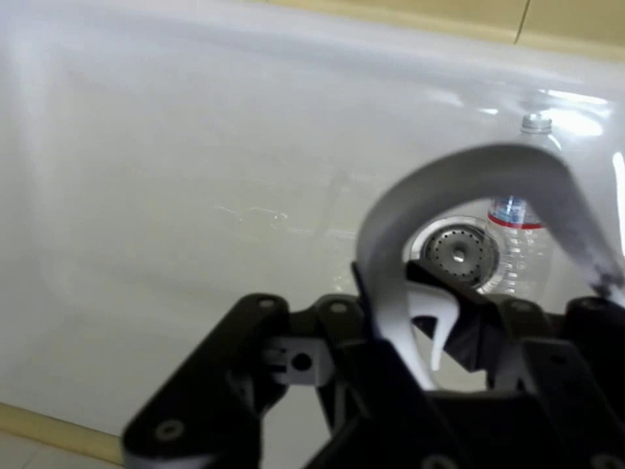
What's the range from the camera to the spot at [47, 220]?
25.7 inches
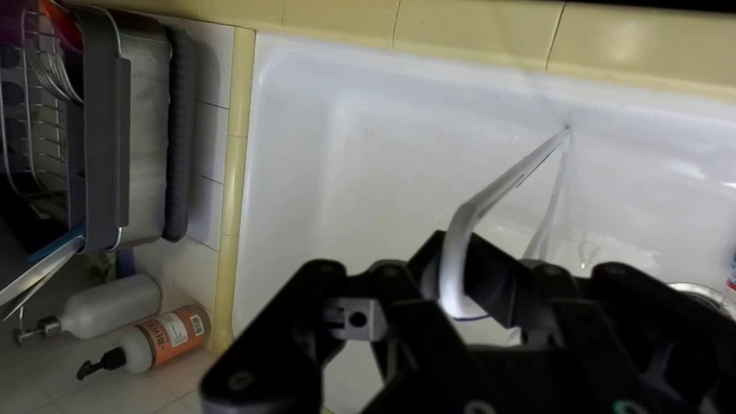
What's the range from the camera to the spot at [575, 207]?
21.1 inches
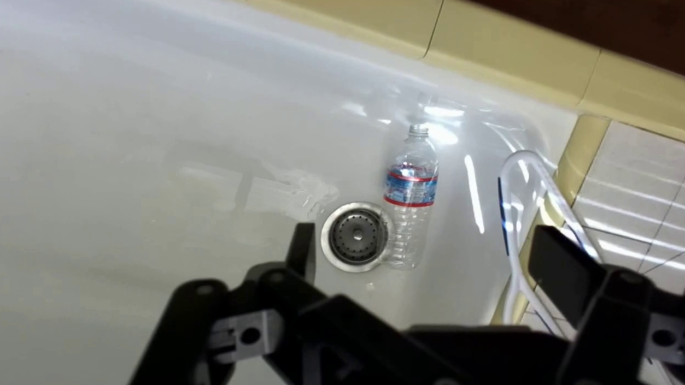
What's the range from the camera to the spot at [307, 303]?
3.9 inches
